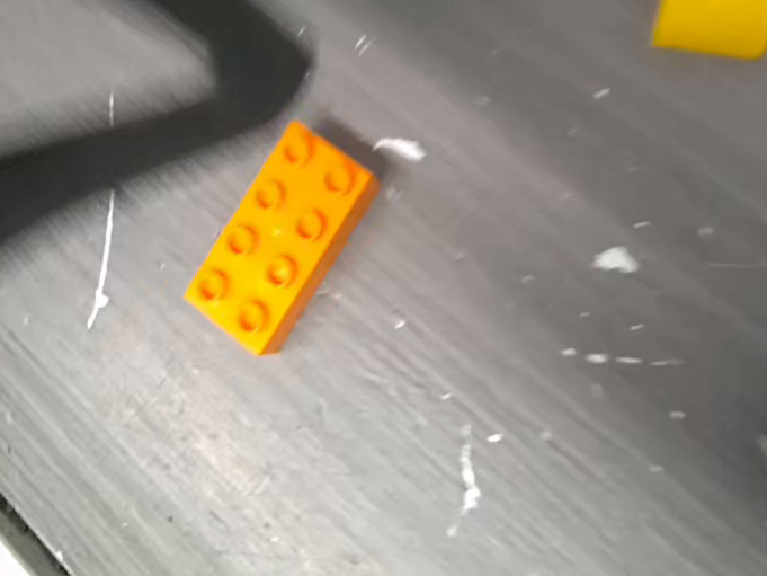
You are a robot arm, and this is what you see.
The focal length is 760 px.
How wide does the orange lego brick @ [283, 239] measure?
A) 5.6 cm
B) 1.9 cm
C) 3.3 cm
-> C) 3.3 cm
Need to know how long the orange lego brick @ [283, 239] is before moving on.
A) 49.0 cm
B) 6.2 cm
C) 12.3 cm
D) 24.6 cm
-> B) 6.2 cm
